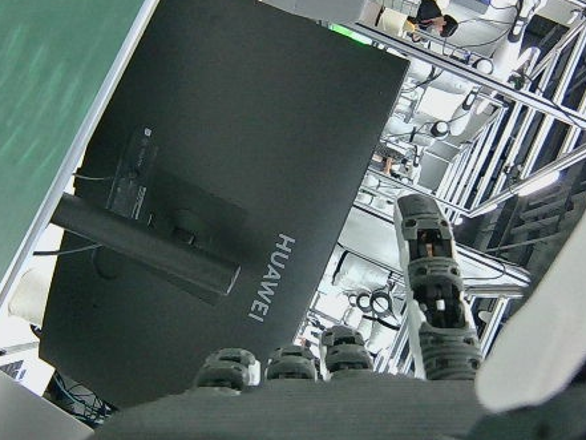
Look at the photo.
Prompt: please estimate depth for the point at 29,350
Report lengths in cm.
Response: 103.5 centimetres.

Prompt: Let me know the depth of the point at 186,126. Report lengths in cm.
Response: 68.2 centimetres.

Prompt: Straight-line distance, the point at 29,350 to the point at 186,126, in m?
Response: 0.575 metres.

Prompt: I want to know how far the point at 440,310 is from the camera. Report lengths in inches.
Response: 7.3 inches.

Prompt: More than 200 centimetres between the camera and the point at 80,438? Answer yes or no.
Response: No.

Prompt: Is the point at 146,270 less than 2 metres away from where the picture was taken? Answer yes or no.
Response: Yes.

